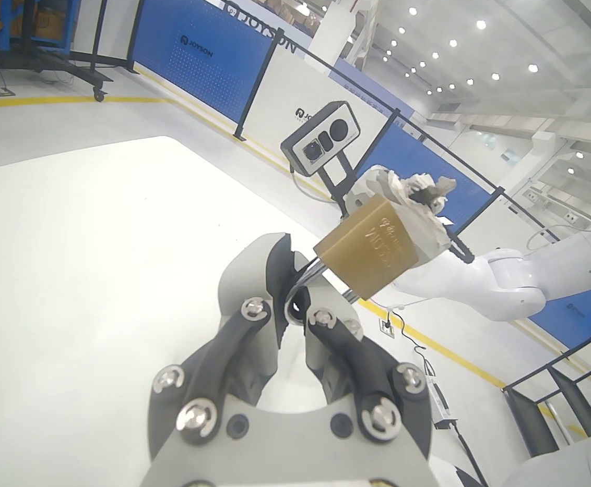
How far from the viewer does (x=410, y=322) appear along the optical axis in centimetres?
196.7

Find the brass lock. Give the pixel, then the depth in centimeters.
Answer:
[369,254], 11.6 centimeters

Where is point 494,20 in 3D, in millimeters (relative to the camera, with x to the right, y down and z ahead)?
(3062, -3449, 3566)

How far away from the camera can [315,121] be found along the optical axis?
227 millimetres

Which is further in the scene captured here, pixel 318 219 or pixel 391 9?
pixel 391 9

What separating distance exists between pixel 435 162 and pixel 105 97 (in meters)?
3.231

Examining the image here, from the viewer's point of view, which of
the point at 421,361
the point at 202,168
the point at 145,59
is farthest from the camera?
the point at 145,59

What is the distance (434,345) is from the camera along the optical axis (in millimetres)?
1860

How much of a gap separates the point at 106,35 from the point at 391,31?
17.401ft

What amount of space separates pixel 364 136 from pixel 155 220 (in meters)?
2.769

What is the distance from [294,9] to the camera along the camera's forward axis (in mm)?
4517

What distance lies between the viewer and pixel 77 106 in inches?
69.42

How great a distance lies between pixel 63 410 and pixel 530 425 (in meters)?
2.602

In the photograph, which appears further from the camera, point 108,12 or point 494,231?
point 494,231

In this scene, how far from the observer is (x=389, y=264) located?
121mm

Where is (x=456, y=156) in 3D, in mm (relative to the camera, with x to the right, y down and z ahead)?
(1729, -940, 2651)

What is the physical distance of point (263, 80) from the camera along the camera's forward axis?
2681 mm

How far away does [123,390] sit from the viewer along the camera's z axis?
221 mm
